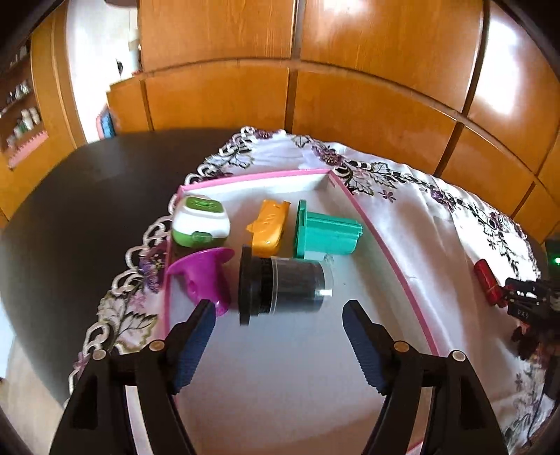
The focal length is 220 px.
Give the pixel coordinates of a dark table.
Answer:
[77,196]

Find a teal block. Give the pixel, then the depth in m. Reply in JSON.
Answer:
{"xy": [326, 236], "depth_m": 0.183}

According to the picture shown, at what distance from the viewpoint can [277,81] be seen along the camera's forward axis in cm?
34.5

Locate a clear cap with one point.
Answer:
(284, 285)

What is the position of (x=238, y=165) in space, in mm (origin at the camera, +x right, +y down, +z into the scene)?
(-59, -119, 303)

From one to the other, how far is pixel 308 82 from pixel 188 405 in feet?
1.663

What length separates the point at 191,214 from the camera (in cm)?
16.4

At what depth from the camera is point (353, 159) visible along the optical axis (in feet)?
1.168

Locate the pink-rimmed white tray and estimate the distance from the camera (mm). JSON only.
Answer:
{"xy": [381, 245], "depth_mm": 183}

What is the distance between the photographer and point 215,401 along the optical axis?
0.120 metres

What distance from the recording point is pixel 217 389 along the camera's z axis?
12.6 cm

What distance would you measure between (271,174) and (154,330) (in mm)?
208

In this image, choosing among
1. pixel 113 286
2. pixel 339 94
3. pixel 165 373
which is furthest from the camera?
pixel 339 94

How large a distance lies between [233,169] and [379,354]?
294 mm

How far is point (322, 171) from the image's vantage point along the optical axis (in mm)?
255

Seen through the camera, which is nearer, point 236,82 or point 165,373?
point 165,373

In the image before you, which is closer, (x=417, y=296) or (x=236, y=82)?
(x=417, y=296)

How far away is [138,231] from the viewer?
22.2 centimetres

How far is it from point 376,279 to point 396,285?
0.025 meters

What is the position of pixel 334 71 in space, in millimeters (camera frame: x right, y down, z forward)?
(107, -335, 305)

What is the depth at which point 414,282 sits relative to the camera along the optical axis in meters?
0.193
